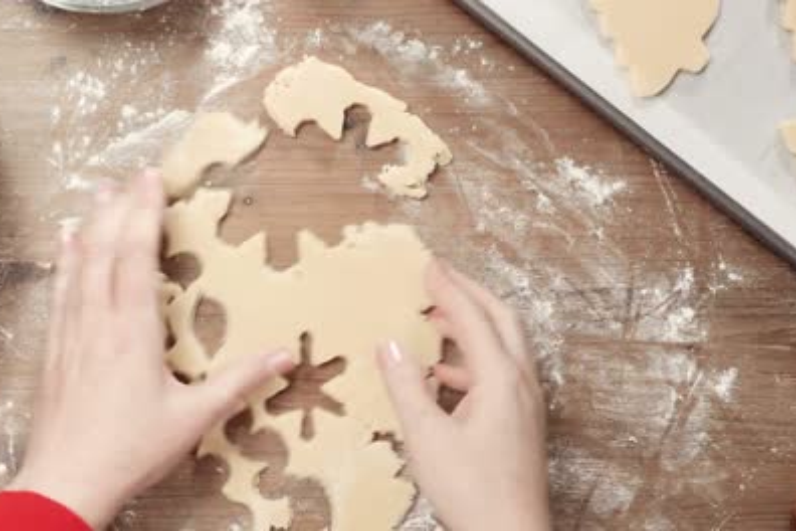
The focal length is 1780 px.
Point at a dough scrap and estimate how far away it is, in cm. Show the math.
Pixel: (330, 113)
Edge pixels: (278, 75), (443, 165)
Apparent span = sqrt((443 - 278)^2 + (165 - 75)^2) = 188 px
Actual span ≈ 11.5 cm
Distance = focal length * actual span / apparent span = 1780 * 11.5 / 188 = 108.9 cm
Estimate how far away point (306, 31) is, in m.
1.096
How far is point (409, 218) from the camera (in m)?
1.092
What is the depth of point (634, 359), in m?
1.088
